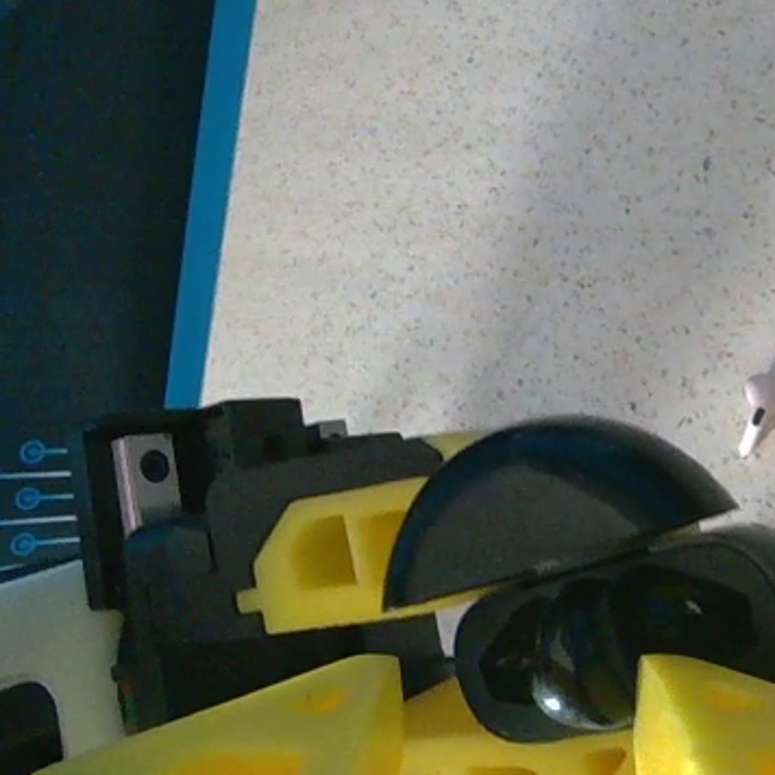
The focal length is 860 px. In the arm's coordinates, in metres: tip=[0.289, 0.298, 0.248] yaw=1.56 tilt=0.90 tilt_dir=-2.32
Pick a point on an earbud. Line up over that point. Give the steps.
Earbud: pixel (769, 397)
Spot straight below the gripper: (576, 677)
Gap right in the picture ≈ -0.082 m (measured in the arm's xy plane; from this camera angle, the point appears right of the landing spot)
Gap up in the picture ≈ 0.049 m
Picture right, in the arm's axes = (cos(yaw), sin(yaw)) = (cos(1.56), sin(1.56)) = (0.011, 1.000)
Picture up, in the arm's axes = (-sin(yaw), cos(yaw)) = (-1.000, 0.011)
Move = gap right * picture right + gap up * picture up = -0.082 * (0.011, 1.000) + 0.049 * (-1.000, 0.011) = (-0.050, -0.081) m
New position = tip + move = (0.289, 0.298) + (-0.050, -0.081) = (0.239, 0.217) m
Distance to move = sqrt((-0.050)^2 + (-0.081)^2) = 0.095 m
Lined up before the move (within 0.02 m)? 0.095 >= 0.02, so no
